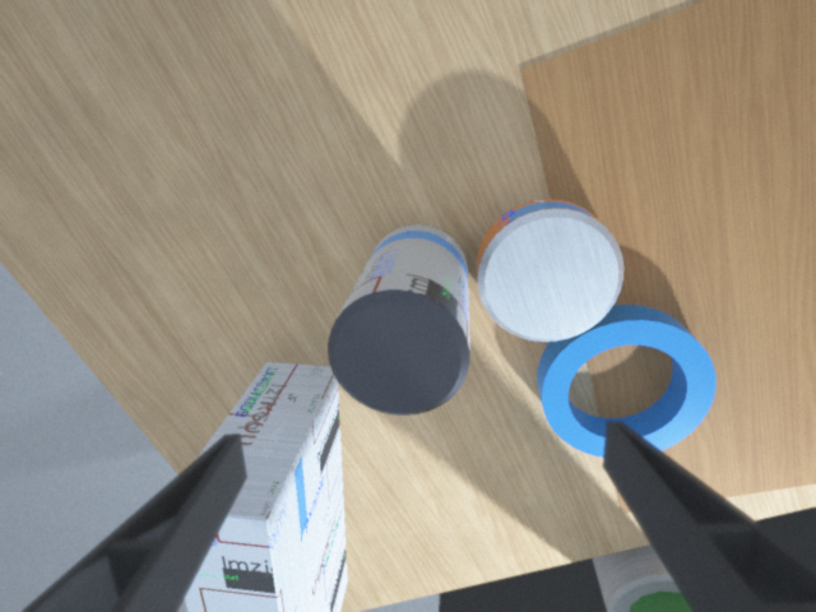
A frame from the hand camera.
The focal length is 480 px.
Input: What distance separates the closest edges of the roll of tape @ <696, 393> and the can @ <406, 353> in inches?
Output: 3
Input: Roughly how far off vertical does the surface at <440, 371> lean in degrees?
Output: 90
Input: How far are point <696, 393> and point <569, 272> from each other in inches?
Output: 5
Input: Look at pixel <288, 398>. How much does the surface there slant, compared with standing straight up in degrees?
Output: 0
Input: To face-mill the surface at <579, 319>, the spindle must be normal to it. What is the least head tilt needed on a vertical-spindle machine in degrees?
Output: 0
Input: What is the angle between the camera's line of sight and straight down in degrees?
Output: 25
